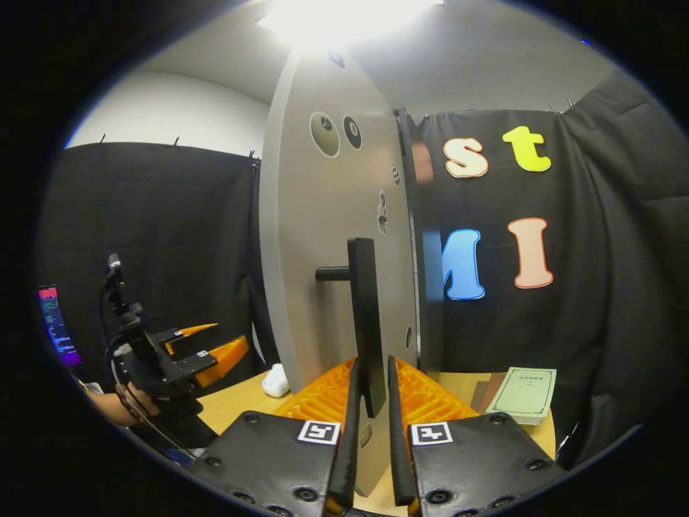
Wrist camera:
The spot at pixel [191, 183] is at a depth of 1.138 m.
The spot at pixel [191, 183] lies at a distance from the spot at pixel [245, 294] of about 0.874 m.
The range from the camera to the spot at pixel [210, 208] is 1.218 m.
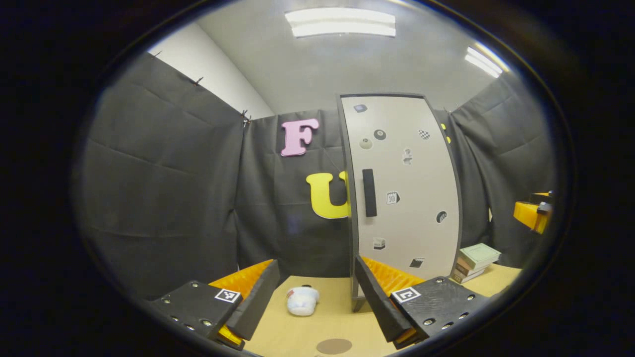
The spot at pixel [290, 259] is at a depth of 0.975 m.
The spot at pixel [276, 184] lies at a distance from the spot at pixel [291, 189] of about 0.124 m.
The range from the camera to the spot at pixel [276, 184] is 1.086 m.
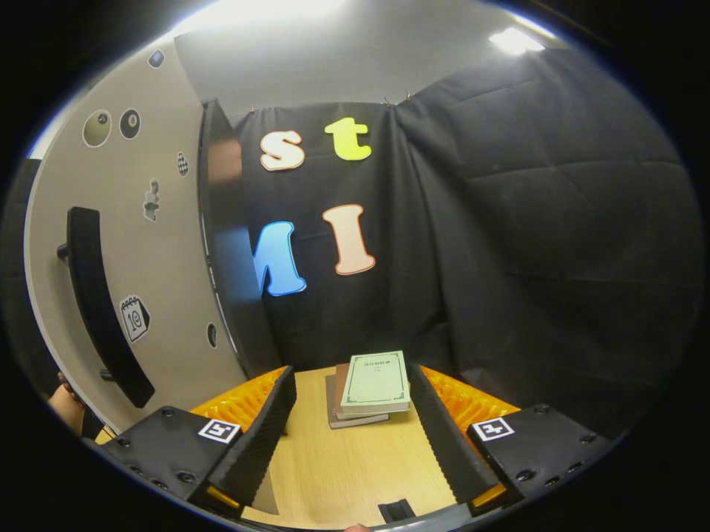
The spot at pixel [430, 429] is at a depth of 0.087 m.
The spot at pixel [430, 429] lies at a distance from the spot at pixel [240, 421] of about 0.091 m.
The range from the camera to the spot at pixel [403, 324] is 0.835 m.
